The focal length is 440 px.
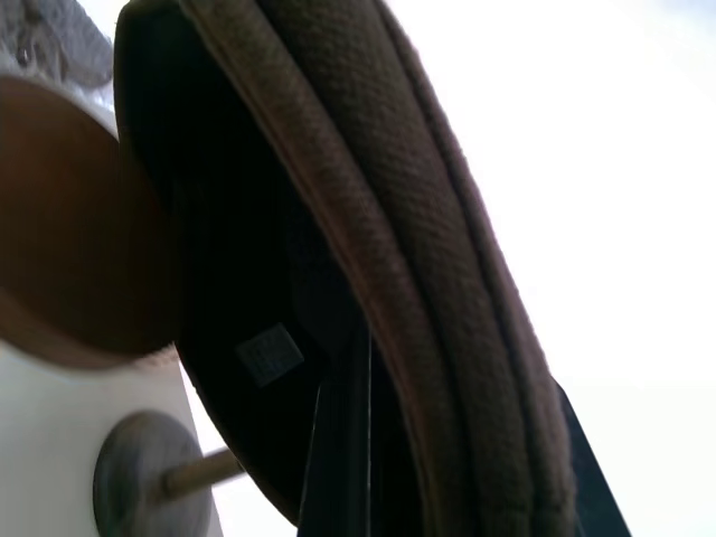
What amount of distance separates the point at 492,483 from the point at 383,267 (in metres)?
0.03

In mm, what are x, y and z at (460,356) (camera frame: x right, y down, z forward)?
(14, 12, 59)

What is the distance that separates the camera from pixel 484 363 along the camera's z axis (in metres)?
0.06

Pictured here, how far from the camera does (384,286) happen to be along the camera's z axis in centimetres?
5.9

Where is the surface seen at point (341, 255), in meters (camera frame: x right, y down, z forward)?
(-0.001, -0.002, 0.061)

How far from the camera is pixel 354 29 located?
57 mm

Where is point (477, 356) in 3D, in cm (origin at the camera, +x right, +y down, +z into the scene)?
(1.6, 1.2, 5.8)

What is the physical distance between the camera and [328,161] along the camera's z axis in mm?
58

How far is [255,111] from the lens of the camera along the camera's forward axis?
0.06m

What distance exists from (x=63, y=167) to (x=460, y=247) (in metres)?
0.13

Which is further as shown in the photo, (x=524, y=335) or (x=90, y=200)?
(x=90, y=200)

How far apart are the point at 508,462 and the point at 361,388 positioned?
2.8cm

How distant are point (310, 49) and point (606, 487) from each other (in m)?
0.07

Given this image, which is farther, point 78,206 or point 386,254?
point 78,206

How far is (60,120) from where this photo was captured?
0.14 meters

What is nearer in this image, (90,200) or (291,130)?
(291,130)

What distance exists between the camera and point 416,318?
5.9 centimetres

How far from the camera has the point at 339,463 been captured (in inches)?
2.54

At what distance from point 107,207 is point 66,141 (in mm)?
24

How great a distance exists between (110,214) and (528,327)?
134 millimetres

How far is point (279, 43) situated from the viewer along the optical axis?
0.06 metres
